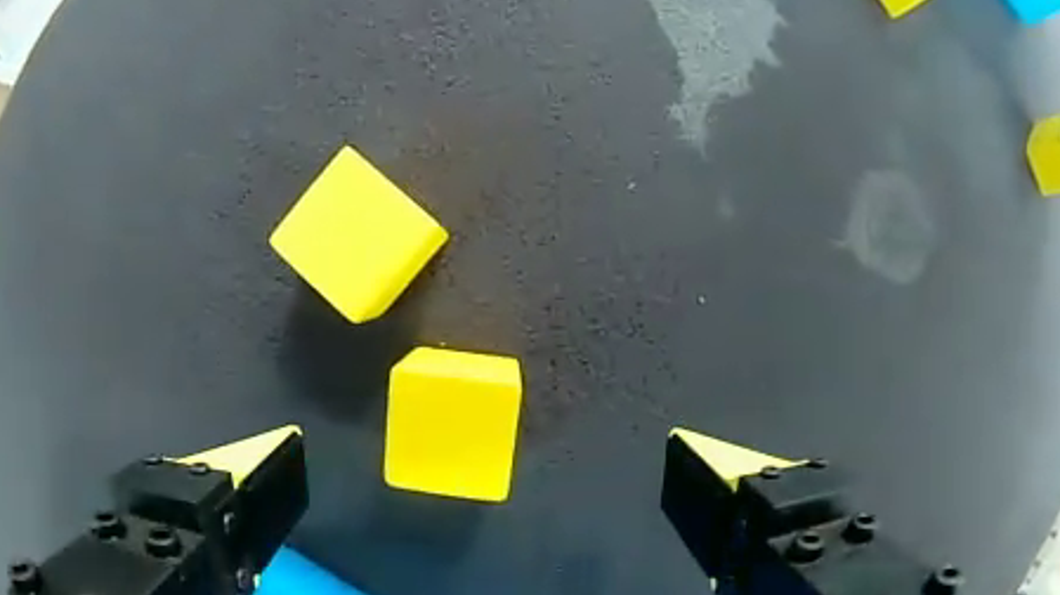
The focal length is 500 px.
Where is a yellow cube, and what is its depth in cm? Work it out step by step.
Pixel: (357, 239)
Opposite edges: (313, 286), (397, 190)
Span in the image = √((397 − 313)² + (286 − 190)²) = 128 px
Actual span ≈ 3.0 cm
Depth = focal length × actual span ÷ span in the image = 500 × 3.0 ÷ 128 = 11.7 cm
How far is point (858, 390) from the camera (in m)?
0.133
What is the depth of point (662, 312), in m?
0.137
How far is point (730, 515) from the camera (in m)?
0.072
